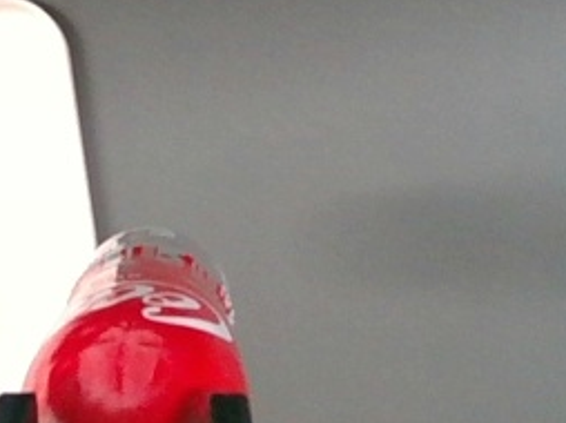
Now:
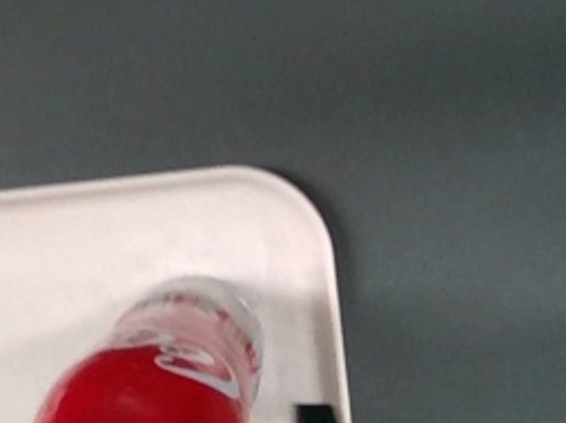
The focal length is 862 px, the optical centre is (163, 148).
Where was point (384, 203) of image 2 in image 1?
[103, 22]
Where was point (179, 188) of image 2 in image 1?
out of view
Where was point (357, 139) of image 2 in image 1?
out of view
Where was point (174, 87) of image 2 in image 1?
out of view
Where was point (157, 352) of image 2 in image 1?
moved
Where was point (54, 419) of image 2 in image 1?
moved
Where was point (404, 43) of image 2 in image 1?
out of view
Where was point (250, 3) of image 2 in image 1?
out of view
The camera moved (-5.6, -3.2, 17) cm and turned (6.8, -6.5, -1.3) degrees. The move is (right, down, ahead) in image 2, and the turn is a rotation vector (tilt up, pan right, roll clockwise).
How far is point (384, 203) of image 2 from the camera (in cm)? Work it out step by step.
Match in image 1: (103, 22)
Lens distortion: small
Corrected for the turn = (103, 22) rotated by (-6.8, 6.5, 1.3) degrees = (203, 125)
Shift in x = 203 - 384 = -181 px
Pixels from centre = 203 - 163 = 40 px
Depth = (focal length · move right - pixels from centre · move ahead) / shift = (862 · (-5.6) - 40 · 17) / (-181) = (-4827.2 - 680) / (-181) = -5507.2 / (-181) = 30.4 cm
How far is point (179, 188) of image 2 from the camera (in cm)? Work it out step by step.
Match in image 1: out of view, so can't triangulate
Depth ≈ 30.8 cm
